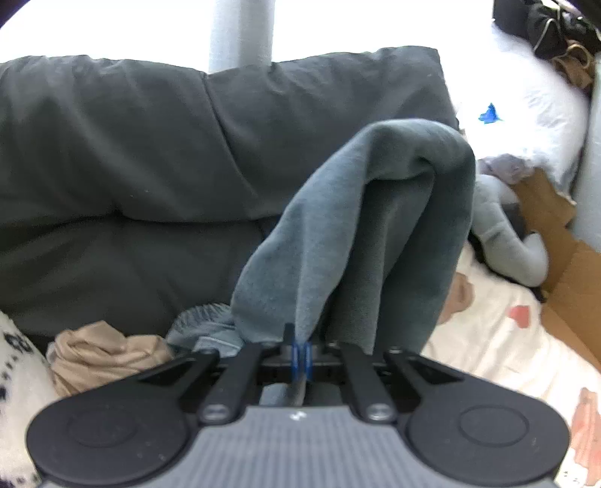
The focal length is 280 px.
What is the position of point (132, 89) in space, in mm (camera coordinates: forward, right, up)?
(224, -186, 187)

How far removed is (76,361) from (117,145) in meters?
0.24

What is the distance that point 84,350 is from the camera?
22.7 centimetres

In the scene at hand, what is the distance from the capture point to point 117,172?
244 millimetres

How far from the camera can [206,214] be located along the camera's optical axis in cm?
34.6

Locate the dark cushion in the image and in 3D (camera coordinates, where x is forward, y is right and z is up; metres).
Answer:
[150, 158], at (0.272, -0.171, 0.114)

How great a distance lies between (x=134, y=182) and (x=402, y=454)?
0.33 metres

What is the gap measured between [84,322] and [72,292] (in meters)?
0.04

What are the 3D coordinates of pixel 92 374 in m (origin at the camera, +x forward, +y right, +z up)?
(0.224, -0.231, -0.131)

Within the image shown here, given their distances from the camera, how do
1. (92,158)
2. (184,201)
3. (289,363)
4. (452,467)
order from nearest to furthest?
1. (452,467)
2. (289,363)
3. (92,158)
4. (184,201)

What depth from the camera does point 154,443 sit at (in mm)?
41

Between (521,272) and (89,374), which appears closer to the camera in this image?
(89,374)

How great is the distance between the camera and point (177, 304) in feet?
1.14

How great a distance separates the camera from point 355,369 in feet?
0.26

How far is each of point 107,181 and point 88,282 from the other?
0.12 meters

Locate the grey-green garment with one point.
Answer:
(361, 233)

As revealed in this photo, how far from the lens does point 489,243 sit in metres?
0.35

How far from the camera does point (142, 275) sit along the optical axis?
30.2cm
